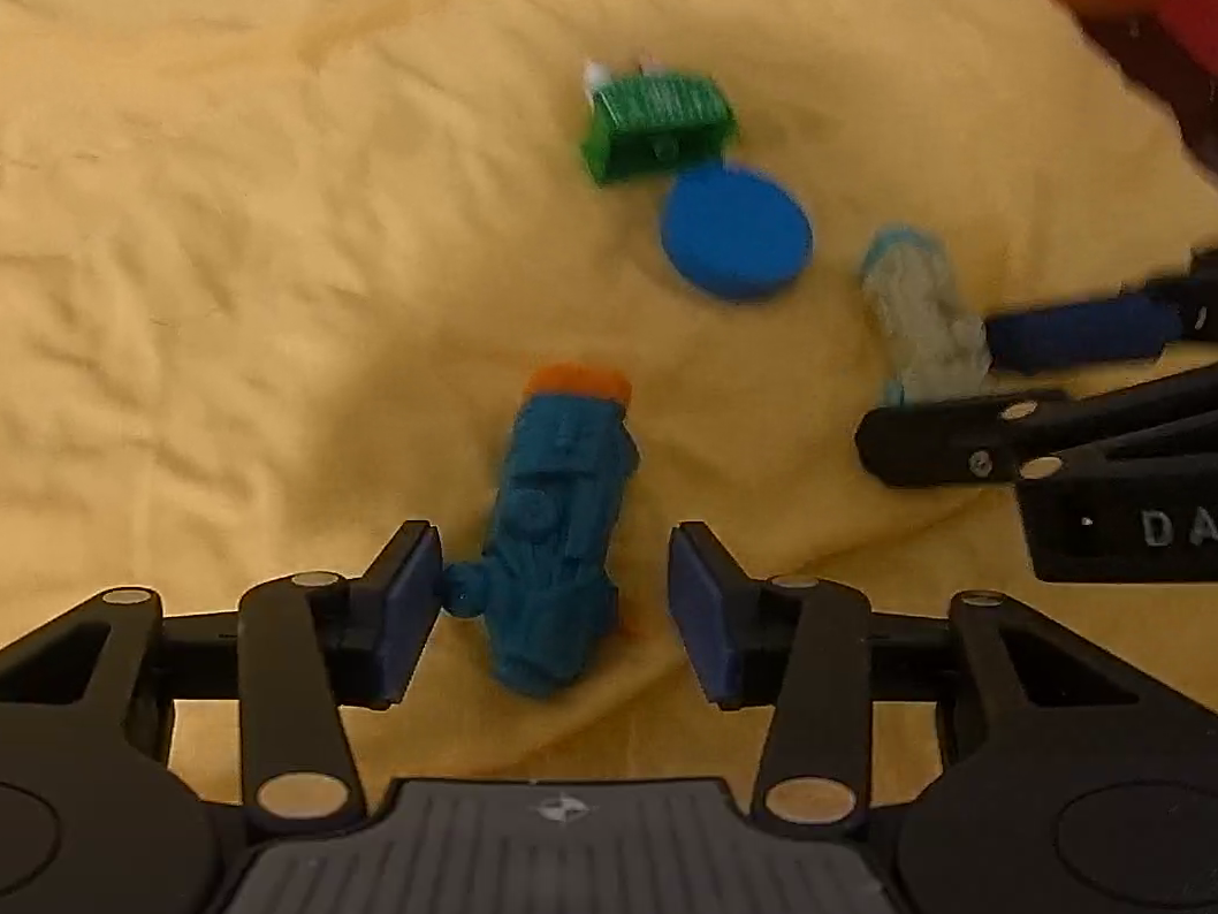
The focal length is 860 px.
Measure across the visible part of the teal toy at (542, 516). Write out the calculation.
True size ≈ 6.7 cm
Opposite edges: (520, 694), (562, 365)
Apparent size = √((562 − 520)² + (694 − 365)²) = 332 px
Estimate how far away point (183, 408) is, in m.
0.18
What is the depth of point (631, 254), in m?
0.22
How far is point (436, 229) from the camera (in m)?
0.21
